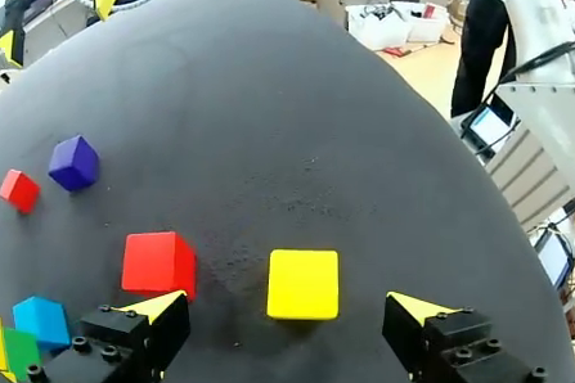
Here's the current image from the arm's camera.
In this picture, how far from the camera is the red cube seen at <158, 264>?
Around 12.1 cm.

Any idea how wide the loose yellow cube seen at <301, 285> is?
About 3.2 cm, judging by the image.

